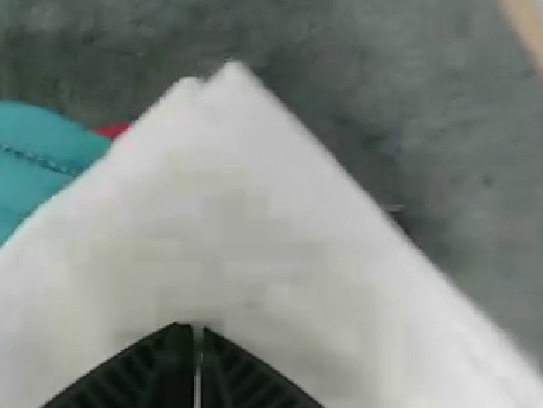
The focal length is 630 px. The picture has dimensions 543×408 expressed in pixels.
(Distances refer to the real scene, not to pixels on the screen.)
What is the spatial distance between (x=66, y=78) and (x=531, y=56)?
181 mm

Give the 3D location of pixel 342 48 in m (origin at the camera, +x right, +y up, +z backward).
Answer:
(0.026, 0.058, -0.242)

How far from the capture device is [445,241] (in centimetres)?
24.1

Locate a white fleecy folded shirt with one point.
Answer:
(365, 269)

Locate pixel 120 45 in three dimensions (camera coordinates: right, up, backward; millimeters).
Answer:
(-52, 54, -219)

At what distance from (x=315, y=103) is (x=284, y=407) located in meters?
0.148

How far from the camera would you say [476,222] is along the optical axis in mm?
246

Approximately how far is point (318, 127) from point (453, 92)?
0.058 meters

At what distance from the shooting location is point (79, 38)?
216mm

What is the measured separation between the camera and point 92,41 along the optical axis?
0.711ft

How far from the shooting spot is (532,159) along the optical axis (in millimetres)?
258

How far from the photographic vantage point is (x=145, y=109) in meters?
0.217

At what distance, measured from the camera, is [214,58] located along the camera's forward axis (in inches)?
8.96

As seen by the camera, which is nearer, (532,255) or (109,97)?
(109,97)

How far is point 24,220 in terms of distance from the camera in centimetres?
13.8

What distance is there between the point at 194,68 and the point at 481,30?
117mm

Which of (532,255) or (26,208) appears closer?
(26,208)

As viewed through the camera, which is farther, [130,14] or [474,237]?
[474,237]
